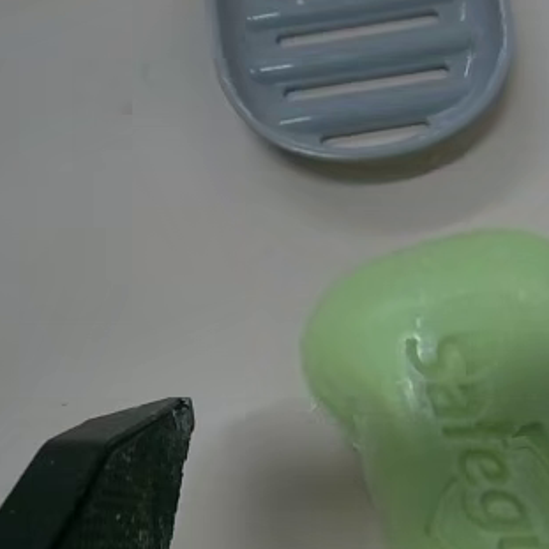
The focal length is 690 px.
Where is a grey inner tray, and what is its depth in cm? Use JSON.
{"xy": [360, 52], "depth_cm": 13.1}
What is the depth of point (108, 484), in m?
0.07
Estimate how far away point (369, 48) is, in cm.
13.1
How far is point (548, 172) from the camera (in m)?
0.13
